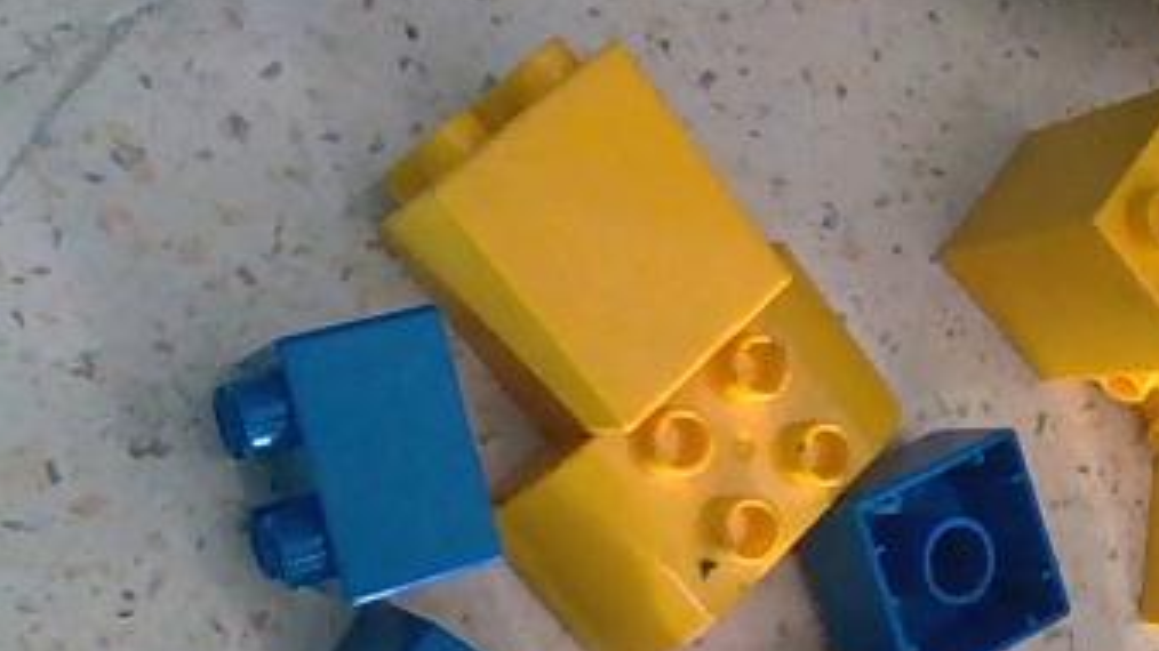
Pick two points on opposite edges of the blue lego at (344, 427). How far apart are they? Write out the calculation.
Physical span: about 3.1 cm
Opposite edges: (316, 329), (391, 589)
Apparent span = sqrt((391 - 316)^2 + (589 - 329)^2) = 271 px
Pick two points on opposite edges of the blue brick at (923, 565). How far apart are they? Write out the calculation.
Physical span: about 3.7 cm
Opposite edges: (819, 602), (1043, 524)
Apparent span = sqrt((1043 - 819)^2 + (602 - 524)^2) = 237 px
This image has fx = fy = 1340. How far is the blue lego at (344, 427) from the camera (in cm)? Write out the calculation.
Distance from the camera = focal length * physical span / apparent span = 1340 * 3.1 / 271 = 15.3 cm
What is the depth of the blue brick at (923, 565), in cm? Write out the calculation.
Distance from the camera = focal length * physical span / apparent span = 1340 * 3.7 / 237 = 20.9 cm
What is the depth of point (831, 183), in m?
0.22
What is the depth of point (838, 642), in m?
0.21
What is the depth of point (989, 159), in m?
0.23
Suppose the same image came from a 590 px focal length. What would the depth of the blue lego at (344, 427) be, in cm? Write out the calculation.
Distance from the camera = focal length * physical span / apparent span = 590 * 3.1 / 271 = 6.7 cm
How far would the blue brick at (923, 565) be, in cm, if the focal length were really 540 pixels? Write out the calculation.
Distance from the camera = focal length * physical span / apparent span = 540 * 3.7 / 237 = 8.4 cm
